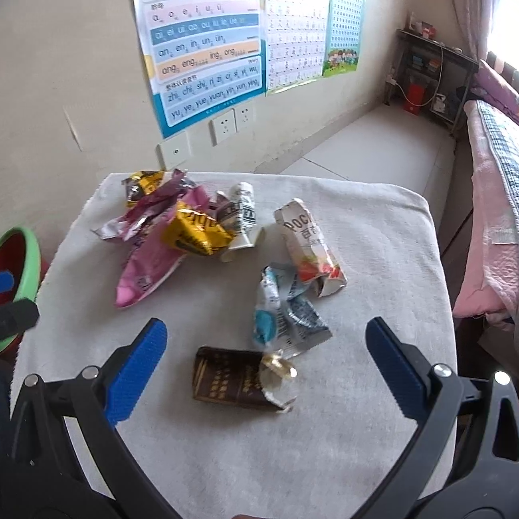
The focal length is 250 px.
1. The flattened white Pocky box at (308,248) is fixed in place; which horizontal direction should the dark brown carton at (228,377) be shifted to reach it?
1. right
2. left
1. right
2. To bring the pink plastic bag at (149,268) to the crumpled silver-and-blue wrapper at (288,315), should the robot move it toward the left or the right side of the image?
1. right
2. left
1. right
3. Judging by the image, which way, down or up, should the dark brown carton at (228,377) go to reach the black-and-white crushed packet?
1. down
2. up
2. up
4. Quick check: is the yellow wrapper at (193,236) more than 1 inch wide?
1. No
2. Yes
2. Yes
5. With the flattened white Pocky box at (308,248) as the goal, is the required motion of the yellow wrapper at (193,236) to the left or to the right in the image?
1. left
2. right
2. right
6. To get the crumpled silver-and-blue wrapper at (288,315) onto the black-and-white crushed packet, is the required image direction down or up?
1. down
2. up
2. up
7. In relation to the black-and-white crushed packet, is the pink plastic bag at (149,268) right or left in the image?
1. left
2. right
1. left
